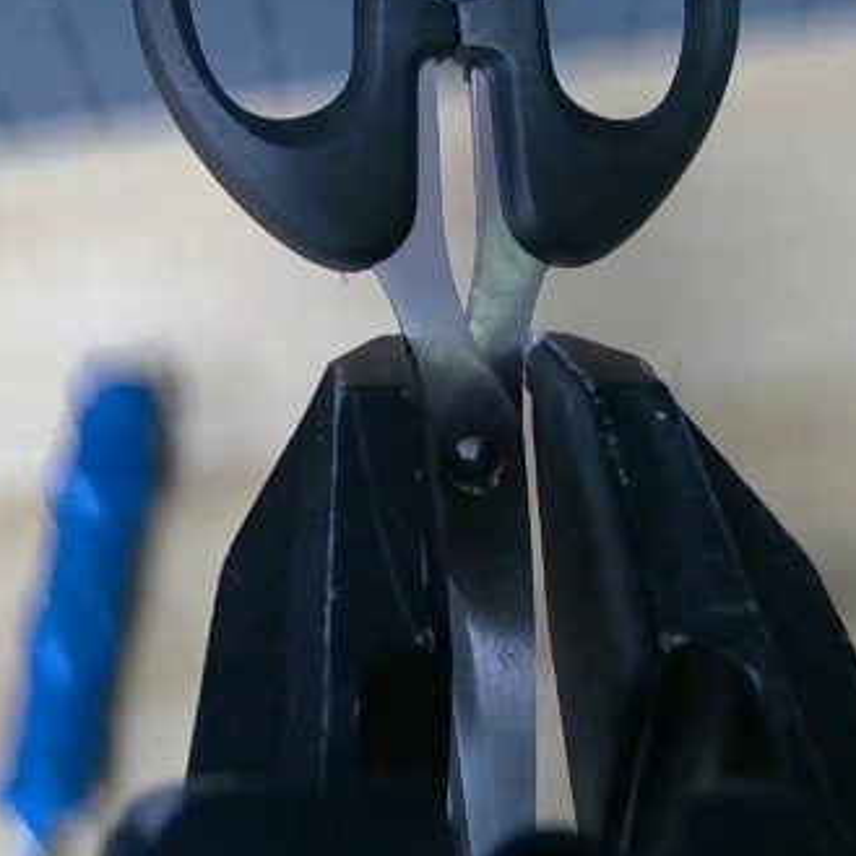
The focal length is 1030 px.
**Does the blue-handled screwdriver at (84, 594) surpass 0.8 cm in width?**
Yes

**Estimate the actual length of the blue-handled screwdriver at (84, 594). Answer in centimetres. A rough figure will do.**
About 9 cm, I think.

**i need the depth for the small black-handled scissors at (441, 19)
Answer in centimetres. A rough figure will do.**
Depth: 9 cm.

**In this picture, how far from the camera is the blue-handled screwdriver at (84, 594)? Answer in centimetres. A rough figure will do.**
The camera is 20 cm from the blue-handled screwdriver at (84, 594).

